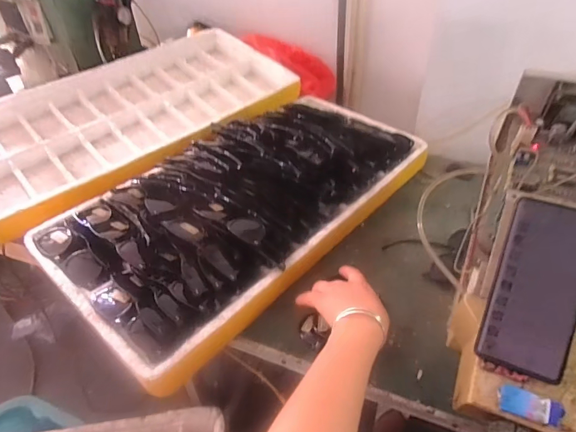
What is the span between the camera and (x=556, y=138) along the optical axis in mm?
441

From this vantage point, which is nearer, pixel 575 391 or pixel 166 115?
pixel 575 391

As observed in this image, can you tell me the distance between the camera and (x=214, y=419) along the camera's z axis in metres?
0.799

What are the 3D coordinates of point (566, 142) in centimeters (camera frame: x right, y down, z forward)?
(32.5, -8.5, 44.2)

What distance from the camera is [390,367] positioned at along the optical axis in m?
0.518

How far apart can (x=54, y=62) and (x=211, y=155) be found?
26.04 inches

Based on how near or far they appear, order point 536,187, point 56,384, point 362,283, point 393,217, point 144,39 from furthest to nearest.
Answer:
point 56,384, point 144,39, point 393,217, point 362,283, point 536,187

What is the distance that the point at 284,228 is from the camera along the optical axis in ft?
1.974

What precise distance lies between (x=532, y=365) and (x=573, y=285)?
3.37 inches

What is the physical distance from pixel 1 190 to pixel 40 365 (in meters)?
0.916

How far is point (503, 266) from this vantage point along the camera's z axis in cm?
38.0

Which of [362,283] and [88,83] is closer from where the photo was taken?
[362,283]

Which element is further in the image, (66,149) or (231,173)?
(66,149)

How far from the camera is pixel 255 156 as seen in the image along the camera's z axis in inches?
27.10

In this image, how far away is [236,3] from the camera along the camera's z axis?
125.4cm

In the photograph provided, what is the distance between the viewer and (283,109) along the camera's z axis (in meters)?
0.893

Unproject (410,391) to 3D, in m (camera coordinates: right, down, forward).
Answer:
(0.158, 0.225, 0.490)

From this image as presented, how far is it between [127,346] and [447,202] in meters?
0.632

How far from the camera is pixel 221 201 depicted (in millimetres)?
623

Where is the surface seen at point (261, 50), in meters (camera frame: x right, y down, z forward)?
(-0.074, -0.473, 1.114)

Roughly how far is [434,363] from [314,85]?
79.1 cm

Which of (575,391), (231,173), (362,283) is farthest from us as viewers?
(231,173)

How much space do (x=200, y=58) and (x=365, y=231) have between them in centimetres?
70.9
